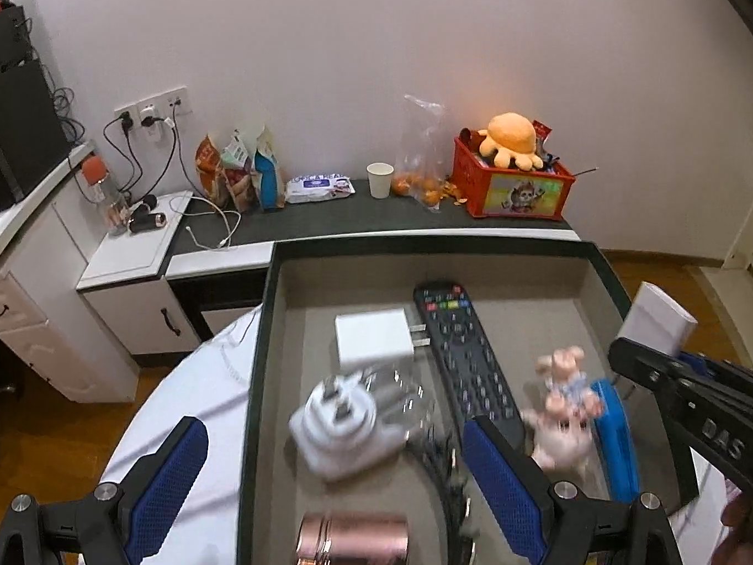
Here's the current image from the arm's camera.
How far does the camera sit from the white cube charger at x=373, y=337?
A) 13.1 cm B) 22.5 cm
B)
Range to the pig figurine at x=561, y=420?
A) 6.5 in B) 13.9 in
A)
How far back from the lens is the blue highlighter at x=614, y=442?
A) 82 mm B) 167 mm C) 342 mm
B)
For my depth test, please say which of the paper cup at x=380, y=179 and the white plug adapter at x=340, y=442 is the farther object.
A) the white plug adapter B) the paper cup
B)
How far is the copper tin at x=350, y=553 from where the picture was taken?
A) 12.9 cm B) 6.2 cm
A)
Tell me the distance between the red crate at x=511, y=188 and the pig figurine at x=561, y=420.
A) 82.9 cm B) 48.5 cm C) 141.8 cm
A)
